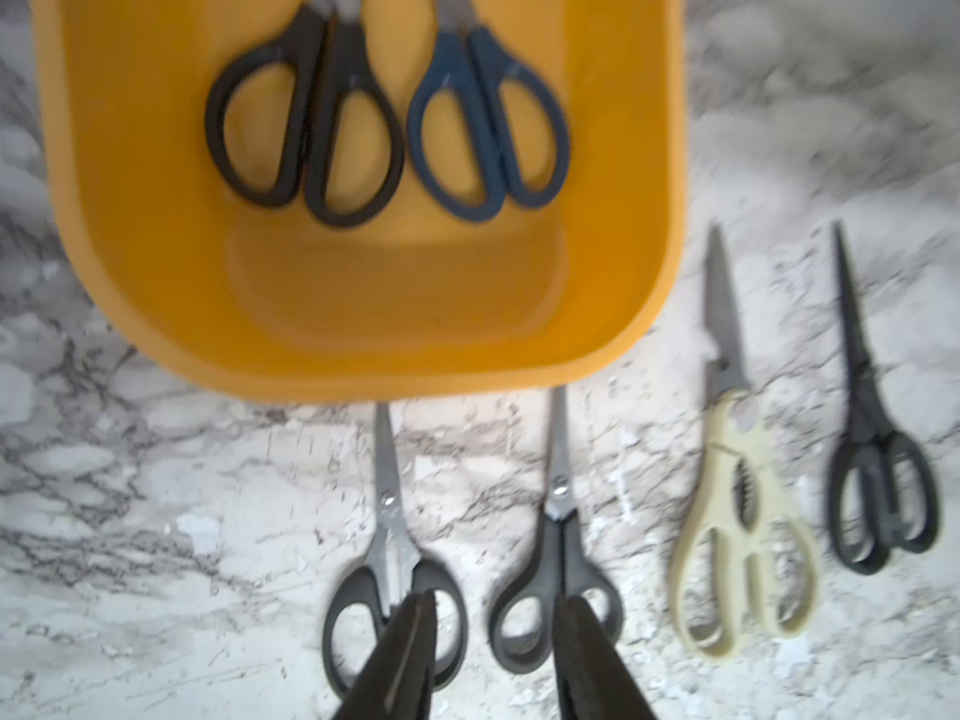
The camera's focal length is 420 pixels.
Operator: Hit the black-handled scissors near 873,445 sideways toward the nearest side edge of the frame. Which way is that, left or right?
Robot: Right
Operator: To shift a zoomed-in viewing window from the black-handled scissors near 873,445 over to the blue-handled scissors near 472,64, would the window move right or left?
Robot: Left
